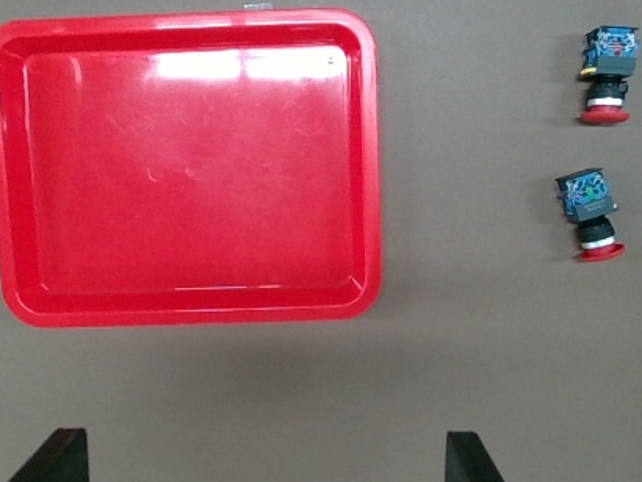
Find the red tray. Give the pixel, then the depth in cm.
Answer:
(187,169), 53.7 cm

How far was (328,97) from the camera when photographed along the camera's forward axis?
52.9cm

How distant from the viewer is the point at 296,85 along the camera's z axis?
0.527m

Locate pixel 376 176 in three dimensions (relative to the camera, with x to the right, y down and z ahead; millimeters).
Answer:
(47, -56, 515)

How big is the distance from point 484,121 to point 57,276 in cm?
41.1

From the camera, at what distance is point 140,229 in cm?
54.5

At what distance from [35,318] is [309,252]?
9.82 inches

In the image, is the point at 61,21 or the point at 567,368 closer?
the point at 61,21

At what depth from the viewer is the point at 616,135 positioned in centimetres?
54.2

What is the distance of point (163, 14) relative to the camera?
0.490 metres

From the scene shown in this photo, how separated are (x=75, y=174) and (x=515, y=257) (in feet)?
1.327

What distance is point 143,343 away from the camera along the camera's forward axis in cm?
56.3

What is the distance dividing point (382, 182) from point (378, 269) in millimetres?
79

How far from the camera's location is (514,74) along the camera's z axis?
0.531 metres

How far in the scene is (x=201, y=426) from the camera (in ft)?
1.893

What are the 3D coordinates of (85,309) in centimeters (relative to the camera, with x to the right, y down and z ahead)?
(-21.1, 6.0, 53.9)

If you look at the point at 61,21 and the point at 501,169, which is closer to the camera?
the point at 61,21
